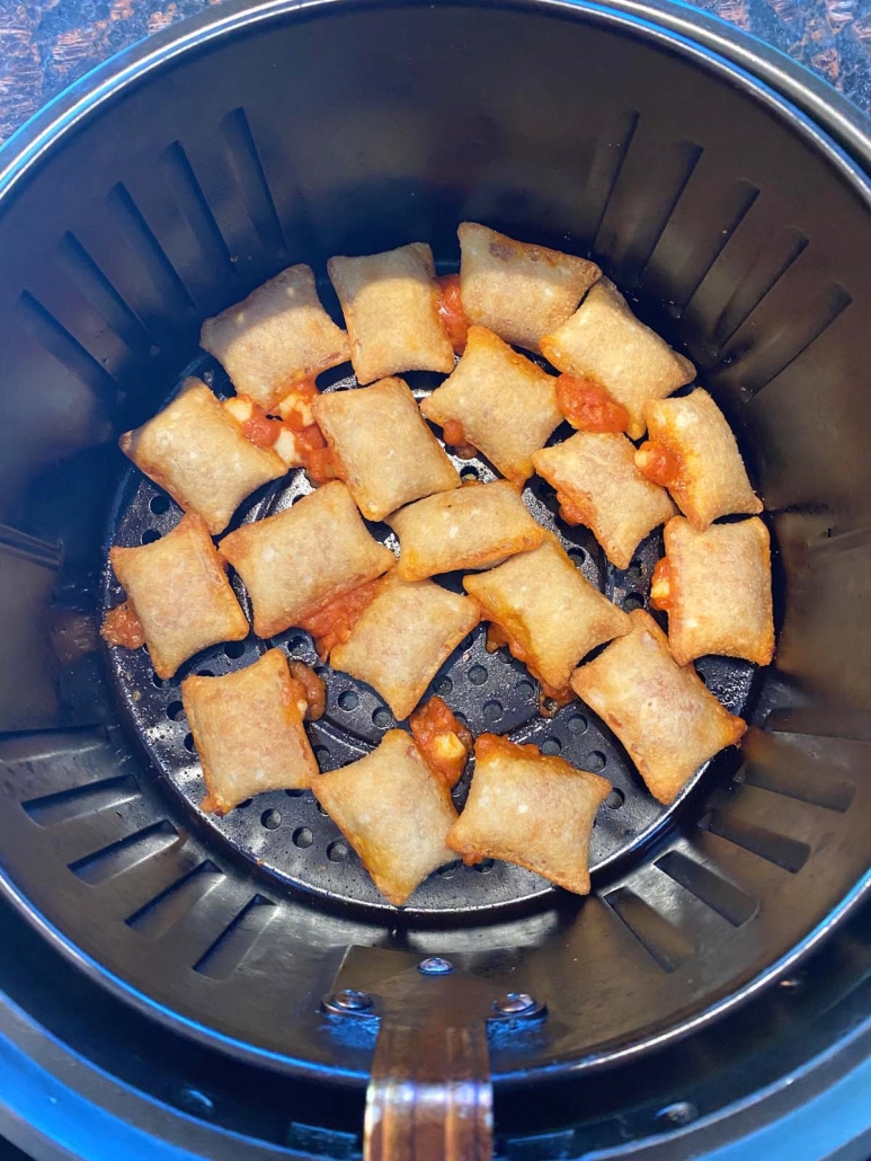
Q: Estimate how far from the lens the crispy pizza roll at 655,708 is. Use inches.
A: I'd say 11.0 inches.
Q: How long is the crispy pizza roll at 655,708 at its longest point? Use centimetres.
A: 4.2 centimetres end to end.
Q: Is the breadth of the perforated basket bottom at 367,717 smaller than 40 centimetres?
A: yes
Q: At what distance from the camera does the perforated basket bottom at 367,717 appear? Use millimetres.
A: Approximately 302 millimetres.
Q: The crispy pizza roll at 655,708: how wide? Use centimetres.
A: About 2.8 centimetres.
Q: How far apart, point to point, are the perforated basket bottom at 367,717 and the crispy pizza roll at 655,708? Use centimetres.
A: I'd say 8.4 centimetres.
